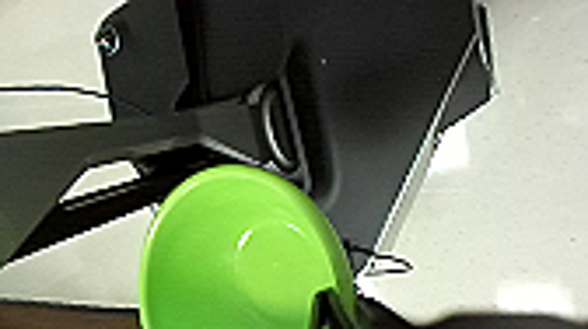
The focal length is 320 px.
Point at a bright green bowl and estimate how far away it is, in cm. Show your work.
Location: (243, 253)
Opposite edges: (145, 246), (341, 246)
Size in the image = 341 - 145 = 196 px
Actual size ≈ 10.7 cm
Distance = focal length * actual size / size in the image = 320 * 10.7 / 196 = 17.5 cm
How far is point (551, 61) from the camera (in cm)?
56.2
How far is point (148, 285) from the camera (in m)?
0.171
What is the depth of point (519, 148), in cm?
61.0
